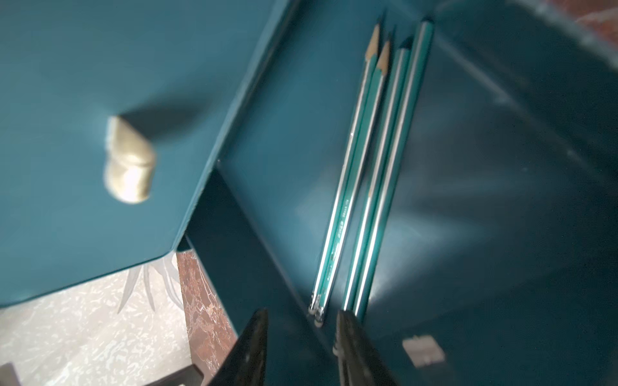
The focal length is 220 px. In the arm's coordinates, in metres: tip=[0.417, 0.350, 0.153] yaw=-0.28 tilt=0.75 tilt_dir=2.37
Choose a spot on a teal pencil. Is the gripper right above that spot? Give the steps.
Teal pencil: pixel (372, 49)
Where the gripper would land: (362, 268)
Error right in the image ≈ 0.003 m
Error up in the image ≈ 0.120 m
Image right, in the arm's axes = (cos(yaw), sin(yaw)) = (cos(-0.28), sin(-0.28)) = (0.961, -0.276)
Image up, in the arm's axes = (-sin(yaw), cos(yaw)) = (0.276, 0.961)
Move = error right * image right + error up * image up = 0.003 * (0.961, -0.276) + 0.120 * (0.276, 0.961) = (0.036, 0.114) m
Target = tip + move = (0.417, 0.350) + (0.036, 0.114) = (0.453, 0.464) m
Distance to move = sqrt(0.036^2 + 0.114^2) = 0.120 m
Lined up (within 0.02 m)? 0.120 >= 0.02, so no
